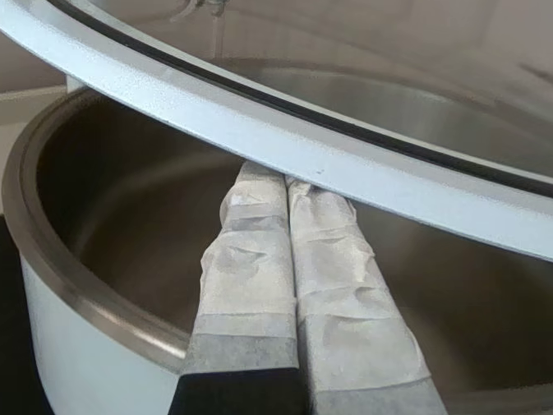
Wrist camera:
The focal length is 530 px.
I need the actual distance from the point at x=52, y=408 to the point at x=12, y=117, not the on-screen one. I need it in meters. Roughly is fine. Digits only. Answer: 0.38
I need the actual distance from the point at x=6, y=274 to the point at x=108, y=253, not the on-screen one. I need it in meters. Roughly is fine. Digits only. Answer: 0.07
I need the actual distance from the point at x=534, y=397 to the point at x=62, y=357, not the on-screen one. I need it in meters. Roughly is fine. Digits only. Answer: 0.16
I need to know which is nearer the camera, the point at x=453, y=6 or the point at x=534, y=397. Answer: point at x=534, y=397
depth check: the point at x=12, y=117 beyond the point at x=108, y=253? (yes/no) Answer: Yes
